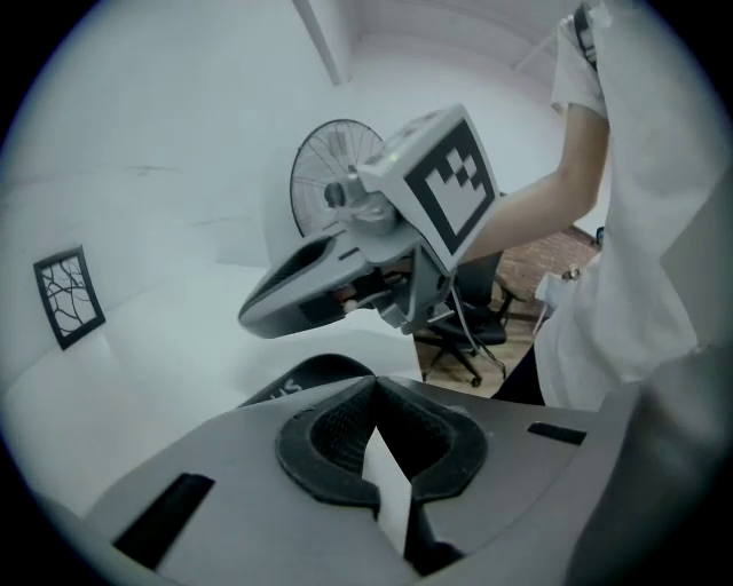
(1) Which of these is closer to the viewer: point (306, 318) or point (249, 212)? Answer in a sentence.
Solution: The closer one is point (306, 318).
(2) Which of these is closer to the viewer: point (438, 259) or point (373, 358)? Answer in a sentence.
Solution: The closer one is point (438, 259).
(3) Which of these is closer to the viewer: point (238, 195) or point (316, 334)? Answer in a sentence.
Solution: The closer one is point (316, 334).
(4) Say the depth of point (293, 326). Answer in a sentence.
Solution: It's 117 mm away.
